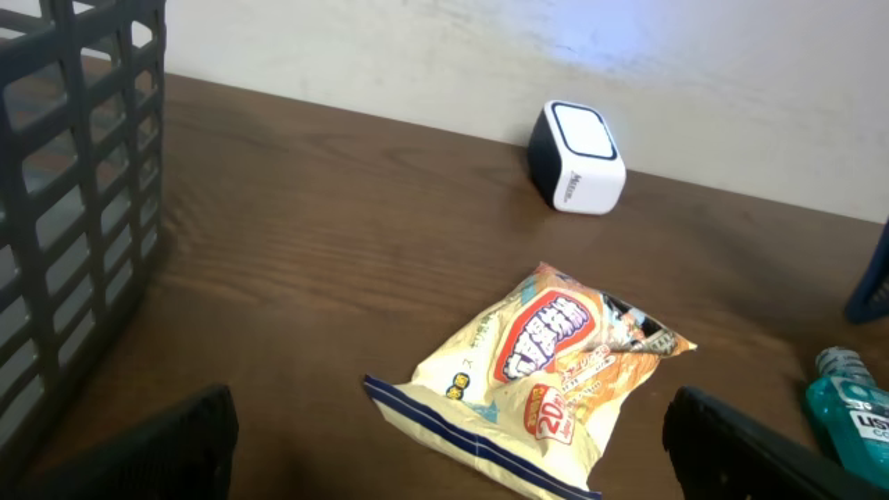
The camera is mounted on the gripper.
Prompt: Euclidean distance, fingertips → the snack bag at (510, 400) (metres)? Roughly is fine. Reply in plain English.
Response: Around 0.17 m to the snack bag.

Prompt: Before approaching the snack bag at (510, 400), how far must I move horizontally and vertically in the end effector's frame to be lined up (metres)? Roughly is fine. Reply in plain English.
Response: It's 0.04 m to the right and 0.11 m down in the gripper's frame.

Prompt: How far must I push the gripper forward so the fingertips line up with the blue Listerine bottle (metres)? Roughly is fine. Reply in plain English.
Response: About 0.18 m.

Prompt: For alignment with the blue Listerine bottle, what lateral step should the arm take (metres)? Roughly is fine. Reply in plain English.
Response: My estimate is 0.30 m to the right.

